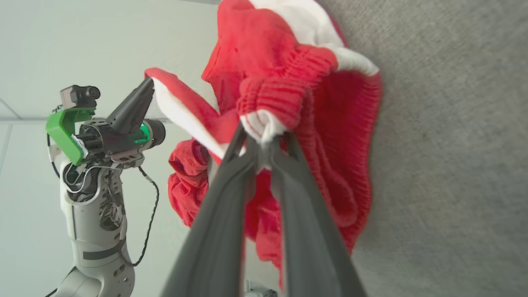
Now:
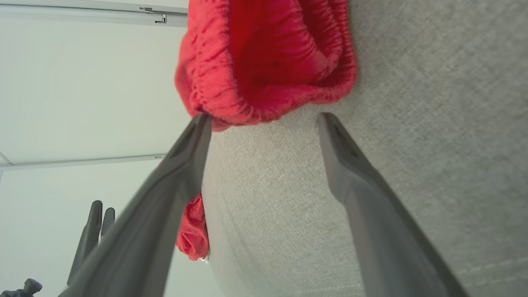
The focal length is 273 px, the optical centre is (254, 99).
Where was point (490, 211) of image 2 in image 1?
out of view
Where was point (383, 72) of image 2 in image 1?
[393, 203]
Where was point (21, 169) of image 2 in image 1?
[29, 124]
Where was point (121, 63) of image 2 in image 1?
[131, 32]
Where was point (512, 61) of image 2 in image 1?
[491, 259]
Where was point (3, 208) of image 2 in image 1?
[14, 159]
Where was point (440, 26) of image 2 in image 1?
[445, 204]
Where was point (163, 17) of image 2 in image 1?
out of view
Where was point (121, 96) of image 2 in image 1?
[129, 63]
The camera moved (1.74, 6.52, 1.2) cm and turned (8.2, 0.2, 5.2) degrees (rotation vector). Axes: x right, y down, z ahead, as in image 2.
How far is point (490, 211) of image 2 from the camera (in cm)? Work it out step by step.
Match in image 1: out of view, so can't triangulate
Depth ≈ 8.0 cm
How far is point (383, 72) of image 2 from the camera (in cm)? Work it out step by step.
Match in image 1: (393, 203)
Lens distortion: small
With the camera's turn undone = (393, 203) rotated by (-8.2, -0.2, -5.2) degrees = (412, 236)
Disparity in y = 236 - 72 = 164 px
Pixels from centre = 236 - 99 = 137 px
Depth = (focal length · move down - pixels from centre · move ahead) / disparity = (273 · 6.52 - 137 · 1.2) / 164 = (1779.96 - 164.4) / 164 = 1615.56 / 164 = 9.9 cm
